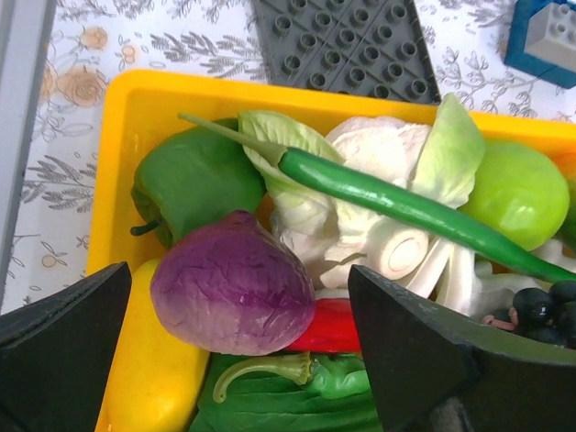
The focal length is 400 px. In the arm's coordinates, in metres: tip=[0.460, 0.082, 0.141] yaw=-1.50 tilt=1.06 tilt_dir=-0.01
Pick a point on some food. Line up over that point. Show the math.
Food: pixel (231, 284)
Spot straight below the gripper: (235, 274)
Error right in the picture ≈ -0.002 m
Error up in the picture ≈ -0.004 m
Picture right, in the arm's axes = (cos(yaw), sin(yaw)) = (cos(-1.50), sin(-1.50)) = (0.071, -0.997)
Picture up, in the arm's axes = (-sin(yaw), cos(yaw)) = (0.997, 0.071)
Move = error right × picture right + error up × picture up = -0.002 × (0.071, -0.997) + (-0.004) × (0.997, 0.071) = (-0.004, 0.002) m
Target = tip + move = (0.460, 0.082) + (-0.004, 0.002) = (0.456, 0.084) m
Distance to move = √((-0.004)² + 0.002²) = 0.004 m
Lined up to begin with (within 0.02 m)? 0.004 < 0.02, so yes
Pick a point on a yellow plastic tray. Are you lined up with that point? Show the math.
Yellow plastic tray: pixel (148, 94)
Spot straight below the gripper: (235, 274)
Error right in the picture ≈ -0.044 m
Error up in the picture ≈ 0.104 m
Picture right, in the arm's axes = (cos(yaw), sin(yaw)) = (cos(-1.50), sin(-1.50)) = (0.071, -0.997)
Picture up, in the arm's axes = (-sin(yaw), cos(yaw)) = (0.997, 0.071)
Move = error right × picture right + error up × picture up = -0.044 × (0.071, -0.997) + 0.104 × (0.997, 0.071) = (0.101, 0.051) m
Target = tip + move = (0.460, 0.082) + (0.101, 0.051) = (0.561, 0.133) m
Distance to move = √(0.101² + 0.051²) = 0.113 m
Lined up (within 0.02 m)? 0.113 ≥ 0.02, so no
